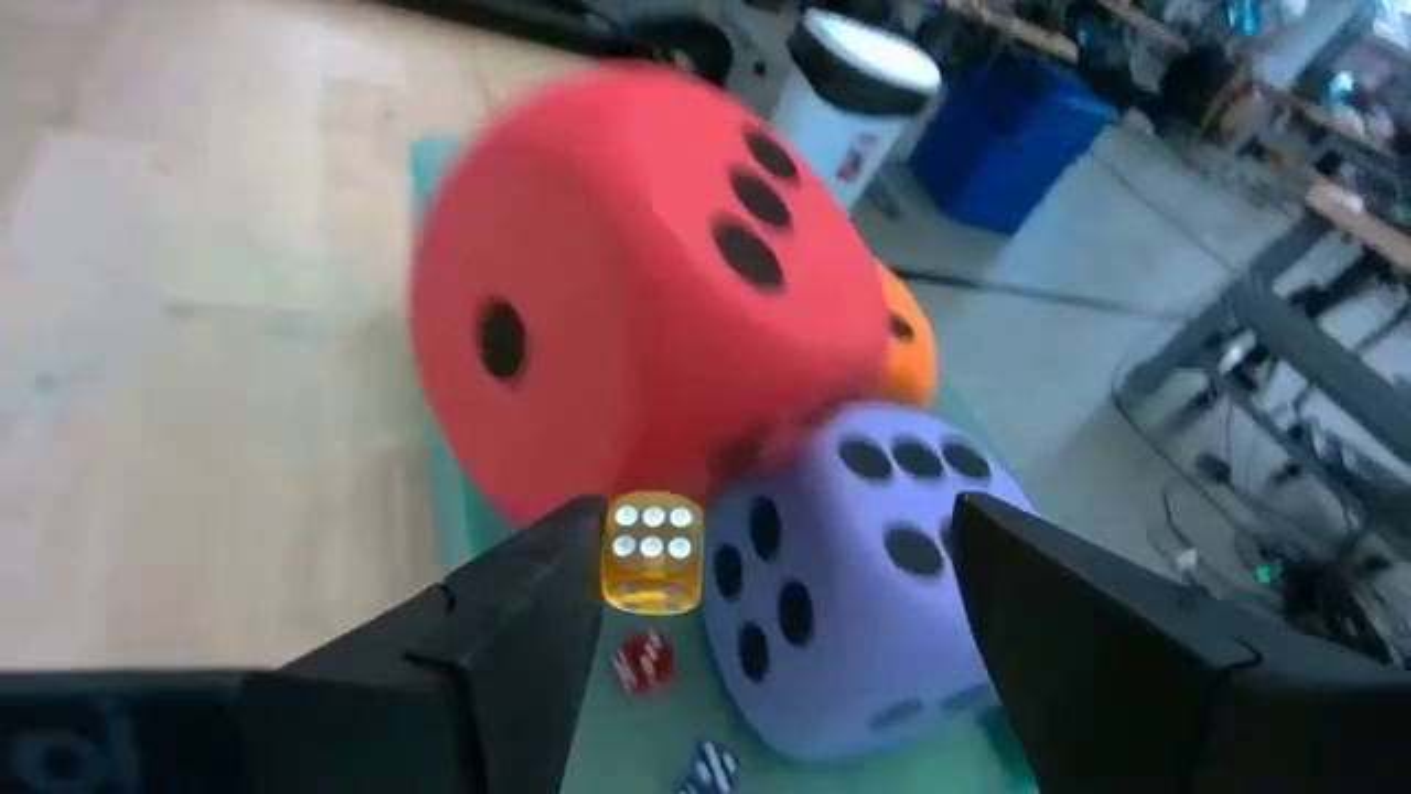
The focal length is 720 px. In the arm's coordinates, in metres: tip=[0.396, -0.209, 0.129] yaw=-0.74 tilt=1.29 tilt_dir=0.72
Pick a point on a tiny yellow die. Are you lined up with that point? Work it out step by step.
Tiny yellow die: pixel (653, 550)
Where the gripper would land if it went straight down: below the image
Offset right in the image ≈ -0.017 m
Offset up in the image ≈ -0.003 m
Image right, in the arm's axes = (cos(yaw), sin(yaw)) = (cos(-0.74), sin(-0.74)) = (0.738, -0.674)
Image up, in the arm's axes = (-sin(yaw), cos(yaw)) = (0.674, 0.738)
Move = offset right × image right + offset up × image up = -0.017 × (0.738, -0.674) + (-0.003) × (0.674, 0.738) = (-0.015, 0.009) m
Target = tip + move = (0.396, -0.209) + (-0.015, 0.009) = (0.381, -0.200) m
Distance to move = √((-0.015)² + 0.009²) = 0.017 m
Lined up (within 0.02 m)? 0.017 < 0.02, so yes
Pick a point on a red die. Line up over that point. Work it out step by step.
Red die: pixel (629, 331)
Where the gripper would land if it went straight down: below the image
Offset right in the image ≈ -0.029 m
Offset up in the image ≈ 0.029 m
Image right, in the arm's axes = (cos(yaw), sin(yaw)) = (cos(-0.74), sin(-0.74)) = (0.738, -0.674)
Image up, in the arm's axes = (-sin(yaw), cos(yaw)) = (0.674, 0.738)
Move = offset right × image right + offset up × image up = -0.029 × (0.738, -0.674) + 0.029 × (0.674, 0.738) = (-0.002, 0.041) m
Target = tip + move = (0.396, -0.209) + (-0.002, 0.041) = (0.394, -0.168) m
Distance to move = √((-0.002)² + 0.041²) = 0.041 m
Lined up to begin with (within 0.02 m)? 0.041 ≥ 0.02, so no
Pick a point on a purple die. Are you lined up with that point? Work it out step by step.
Purple die: pixel (849, 561)
Where the gripper would land if it went straight down: below the image
Offset right in the image ≈ 0.042 m
Offset up in the image ≈ 0.040 m
Image right, in the arm's axes = (cos(yaw), sin(yaw)) = (cos(-0.74), sin(-0.74)) = (0.738, -0.674)
Image up, in the arm's axes = (-sin(yaw), cos(yaw)) = (0.674, 0.738)
Move = offset right × image right + offset up × image up = 0.042 × (0.738, -0.674) + 0.040 × (0.674, 0.738) = (0.058, 0.001) m
Target = tip + move = (0.396, -0.209) + (0.058, 0.001) = (0.454, -0.208) m
Distance to move = √(0.058² + 0.001²) = 0.058 m
Lined up (within 0.02 m)? 0.058 ≥ 0.02, so no
